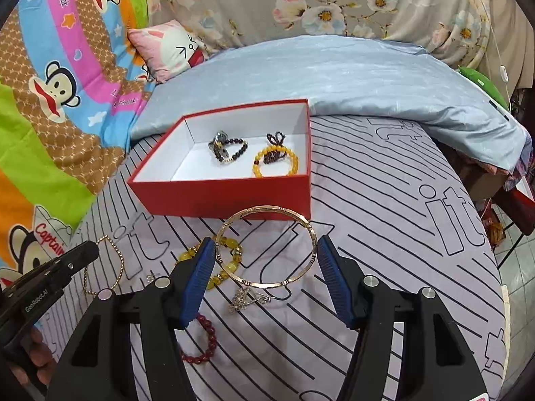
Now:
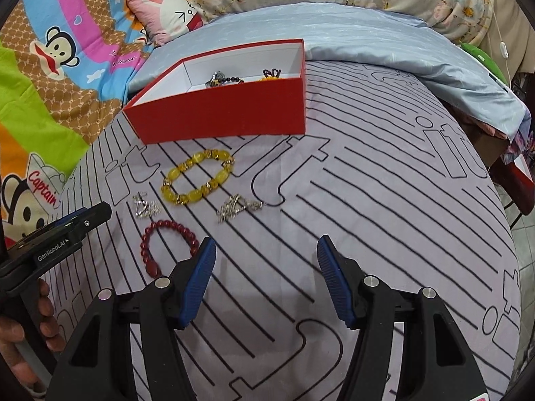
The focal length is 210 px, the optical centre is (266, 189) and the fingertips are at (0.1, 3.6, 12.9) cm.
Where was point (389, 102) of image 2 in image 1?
[394, 171]
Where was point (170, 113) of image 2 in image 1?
[176, 194]
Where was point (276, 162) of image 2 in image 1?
[282, 253]
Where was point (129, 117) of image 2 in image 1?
[134, 190]
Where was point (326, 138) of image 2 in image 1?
[330, 225]
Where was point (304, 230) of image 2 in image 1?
[308, 323]
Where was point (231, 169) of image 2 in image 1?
[240, 259]
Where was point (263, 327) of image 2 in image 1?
[270, 395]
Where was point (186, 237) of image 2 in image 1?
[203, 324]
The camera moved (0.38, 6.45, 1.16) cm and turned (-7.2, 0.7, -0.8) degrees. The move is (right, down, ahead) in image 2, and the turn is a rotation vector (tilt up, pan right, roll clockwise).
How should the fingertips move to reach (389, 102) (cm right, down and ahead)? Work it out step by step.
Match in image 1: (394, 171)
Lens distortion: too large to triangulate
Estimated depth ≈ 23.4 cm
Right of the camera ≈ 16.9 cm
Down from the camera ≈ -11.9 cm
From the fingertips = (right, down, depth) - fingertips = (16.9, -11.9, 23.4) - (0.1, 3.6, 12.9) = (16.8, -15.5, 10.5) cm
Would closing now pinch that exact spot? no
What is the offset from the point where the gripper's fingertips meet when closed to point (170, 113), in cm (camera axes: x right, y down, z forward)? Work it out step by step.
Match in image 1: (176, 194)
Lens distortion: too large to triangulate
Estimated depth ≈ 21.1 cm
Right of the camera ≈ -11.0 cm
Down from the camera ≈ -8.8 cm
From the fingertips = (right, down, depth) - fingertips = (-11.0, -8.8, 21.1) - (0.1, 3.6, 12.9) = (-11.1, -12.4, 8.2) cm
Would closing now pinch that exact spot? no
